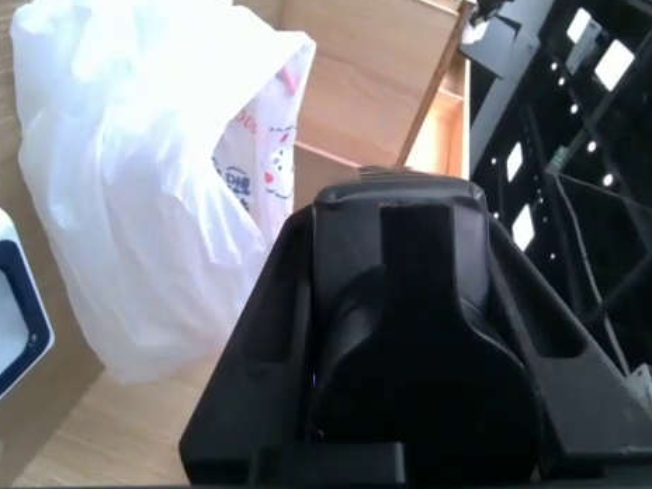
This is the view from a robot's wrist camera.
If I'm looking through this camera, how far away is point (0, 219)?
241 millimetres
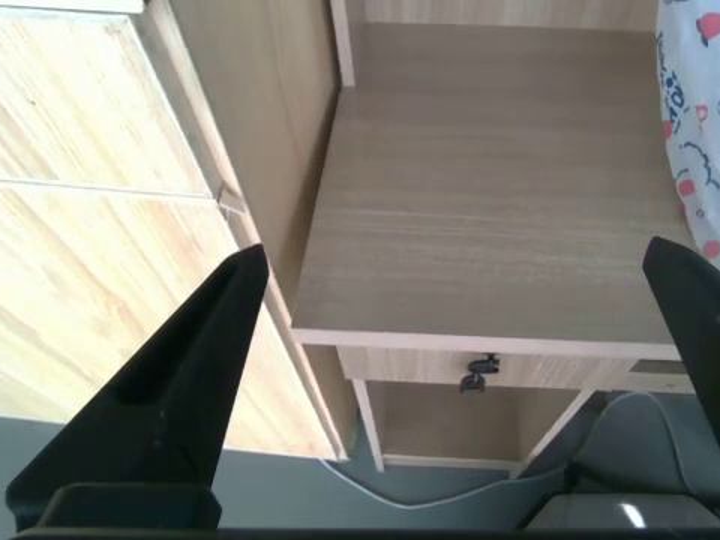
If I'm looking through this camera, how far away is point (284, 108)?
440 millimetres
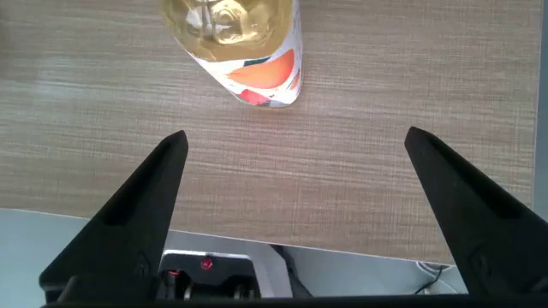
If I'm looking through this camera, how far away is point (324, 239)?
249 millimetres
